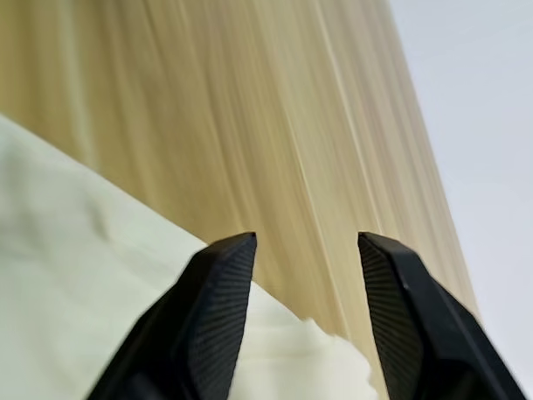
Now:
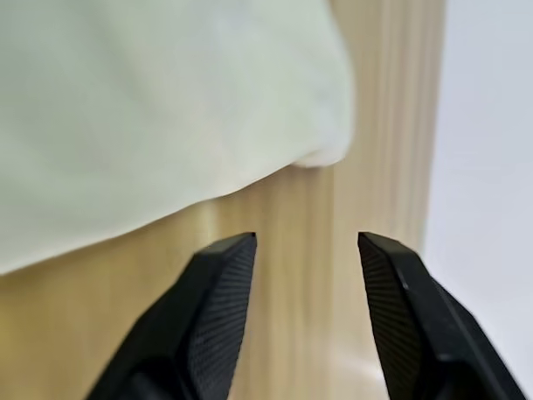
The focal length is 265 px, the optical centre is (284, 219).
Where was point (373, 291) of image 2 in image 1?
on the gripper
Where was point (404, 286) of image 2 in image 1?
on the gripper
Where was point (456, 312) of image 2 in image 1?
on the gripper
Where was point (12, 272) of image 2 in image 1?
out of view
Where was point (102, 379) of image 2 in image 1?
on the gripper
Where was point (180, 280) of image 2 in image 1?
on the gripper
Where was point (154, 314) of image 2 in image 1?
on the gripper
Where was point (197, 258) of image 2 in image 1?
on the gripper
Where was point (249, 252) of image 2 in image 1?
on the gripper
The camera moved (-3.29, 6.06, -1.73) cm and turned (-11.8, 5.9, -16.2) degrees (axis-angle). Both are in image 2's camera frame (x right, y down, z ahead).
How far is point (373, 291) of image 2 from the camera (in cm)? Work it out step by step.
Same point in image 1: it moves with the camera, so can't triangulate
Depth by eye ≈ 8.0 cm
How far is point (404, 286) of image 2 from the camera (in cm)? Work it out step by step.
Same point in image 1: it moves with the camera, so can't triangulate
Depth by eye ≈ 6.3 cm
